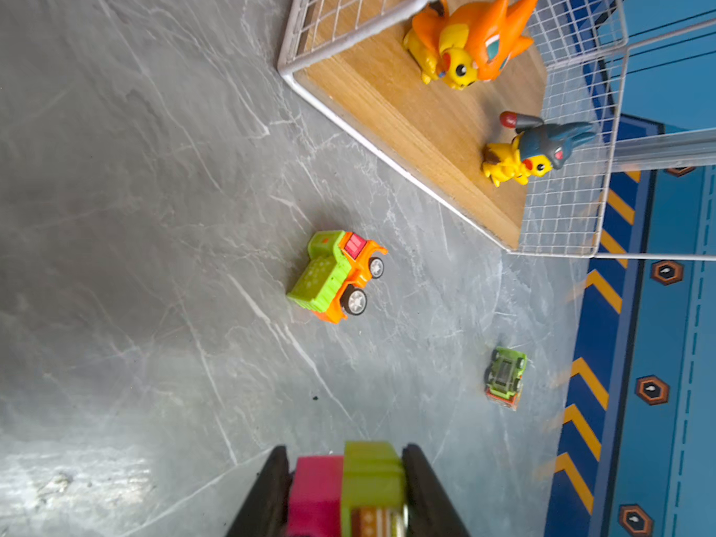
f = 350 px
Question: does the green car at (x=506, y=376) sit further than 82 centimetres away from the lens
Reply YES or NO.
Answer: NO

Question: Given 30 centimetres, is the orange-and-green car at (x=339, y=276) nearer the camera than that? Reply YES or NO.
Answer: YES

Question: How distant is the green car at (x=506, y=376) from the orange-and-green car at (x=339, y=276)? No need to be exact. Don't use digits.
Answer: twenty-seven centimetres

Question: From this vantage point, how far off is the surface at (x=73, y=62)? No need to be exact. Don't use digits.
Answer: eleven centimetres

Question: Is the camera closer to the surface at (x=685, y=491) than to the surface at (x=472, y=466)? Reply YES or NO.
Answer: NO

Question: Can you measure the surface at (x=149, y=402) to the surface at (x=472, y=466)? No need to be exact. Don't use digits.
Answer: thirty-four centimetres

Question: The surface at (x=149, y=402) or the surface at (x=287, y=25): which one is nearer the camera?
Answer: the surface at (x=149, y=402)

